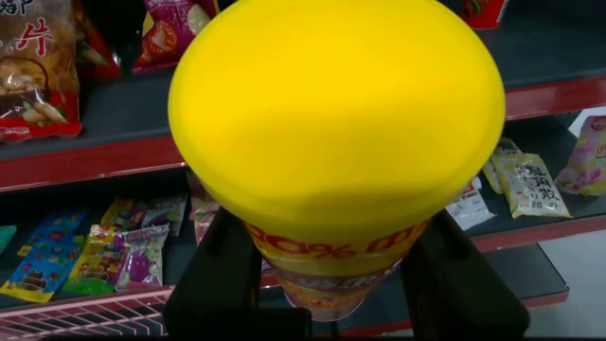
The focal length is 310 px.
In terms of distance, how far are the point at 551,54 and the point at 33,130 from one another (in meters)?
0.69

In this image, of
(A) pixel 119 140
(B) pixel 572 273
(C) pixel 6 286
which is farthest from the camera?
(B) pixel 572 273

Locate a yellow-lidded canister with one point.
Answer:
(336, 123)

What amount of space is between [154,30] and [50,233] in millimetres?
646

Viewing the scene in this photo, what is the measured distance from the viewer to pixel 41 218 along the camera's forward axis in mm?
826

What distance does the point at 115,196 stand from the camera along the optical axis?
848 mm

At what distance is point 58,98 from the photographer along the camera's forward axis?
38.4 centimetres

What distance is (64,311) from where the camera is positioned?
68.4cm

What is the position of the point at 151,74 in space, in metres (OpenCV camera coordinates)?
(-0.240, -0.166, 0.482)

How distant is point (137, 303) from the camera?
0.69m

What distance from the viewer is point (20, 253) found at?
29.93 inches

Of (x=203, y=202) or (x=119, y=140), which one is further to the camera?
(x=203, y=202)

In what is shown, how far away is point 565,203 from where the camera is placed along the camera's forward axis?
752 mm

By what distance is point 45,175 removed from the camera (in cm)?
37.6

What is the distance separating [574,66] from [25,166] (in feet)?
2.31

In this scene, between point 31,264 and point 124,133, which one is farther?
point 31,264

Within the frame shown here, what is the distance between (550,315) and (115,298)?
1312 millimetres

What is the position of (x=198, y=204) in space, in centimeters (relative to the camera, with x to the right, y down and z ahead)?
(-27.1, 6.6, 79.0)
